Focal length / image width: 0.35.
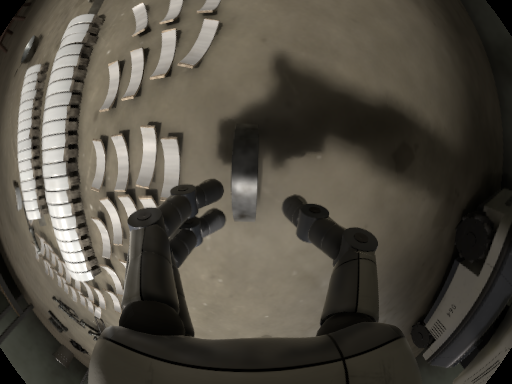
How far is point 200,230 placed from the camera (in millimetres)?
112

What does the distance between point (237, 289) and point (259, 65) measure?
0.327 meters

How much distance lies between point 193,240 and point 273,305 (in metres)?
0.251

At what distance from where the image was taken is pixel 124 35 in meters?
0.158

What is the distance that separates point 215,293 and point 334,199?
0.240 m

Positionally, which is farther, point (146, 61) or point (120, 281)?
point (120, 281)

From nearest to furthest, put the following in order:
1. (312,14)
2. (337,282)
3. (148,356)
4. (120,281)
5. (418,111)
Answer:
(148,356) → (337,282) → (312,14) → (418,111) → (120,281)

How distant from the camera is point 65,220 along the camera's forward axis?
18.9cm

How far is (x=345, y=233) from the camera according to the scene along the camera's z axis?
0.269 ft

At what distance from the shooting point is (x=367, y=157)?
0.707 feet

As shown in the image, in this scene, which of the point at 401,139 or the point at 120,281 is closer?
the point at 401,139

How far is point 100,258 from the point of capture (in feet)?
0.828

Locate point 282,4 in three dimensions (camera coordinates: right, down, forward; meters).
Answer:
(0.039, -0.274, 0.159)

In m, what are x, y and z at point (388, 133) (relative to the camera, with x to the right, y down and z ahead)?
(0.196, -0.087, 0.207)

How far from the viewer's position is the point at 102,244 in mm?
244

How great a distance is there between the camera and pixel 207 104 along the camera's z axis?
0.198m

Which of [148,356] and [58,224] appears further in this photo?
[58,224]

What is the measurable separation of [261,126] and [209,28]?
0.157 metres

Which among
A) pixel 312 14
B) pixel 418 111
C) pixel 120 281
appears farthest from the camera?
pixel 120 281

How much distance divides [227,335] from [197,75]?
1.541ft

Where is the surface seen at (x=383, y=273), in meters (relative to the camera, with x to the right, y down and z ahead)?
(0.251, 0.161, 0.268)

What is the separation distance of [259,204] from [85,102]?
34.6 cm

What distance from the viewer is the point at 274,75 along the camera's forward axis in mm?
190
